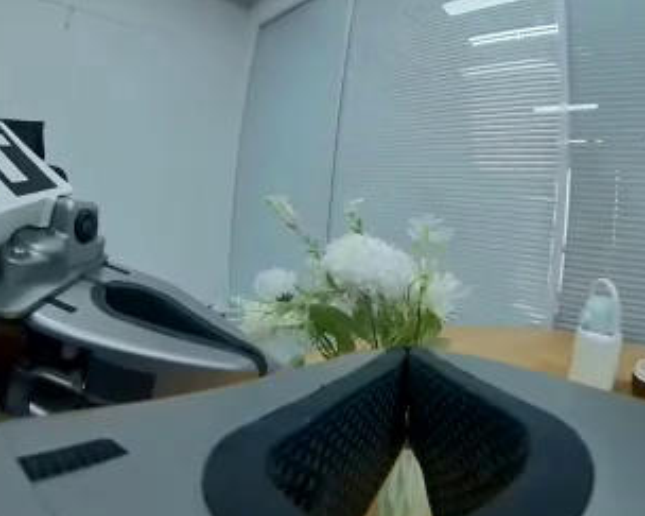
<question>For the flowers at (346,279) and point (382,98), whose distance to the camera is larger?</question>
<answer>Point (382,98).</answer>
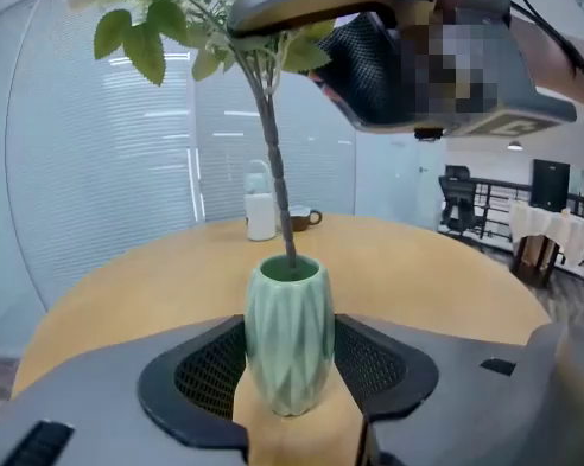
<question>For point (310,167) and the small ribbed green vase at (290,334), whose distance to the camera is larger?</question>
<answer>Point (310,167).</answer>
